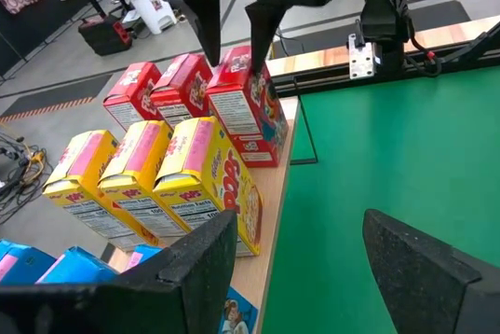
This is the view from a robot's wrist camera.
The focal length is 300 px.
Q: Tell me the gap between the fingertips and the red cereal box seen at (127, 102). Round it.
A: 30 cm in a straight line.
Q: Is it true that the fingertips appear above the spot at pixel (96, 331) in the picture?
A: Yes.
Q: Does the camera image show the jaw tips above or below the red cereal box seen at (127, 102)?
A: In the camera image, the jaw tips are below the red cereal box seen at (127, 102).
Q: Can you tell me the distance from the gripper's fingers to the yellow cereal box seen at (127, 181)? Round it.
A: It measures 18 cm.
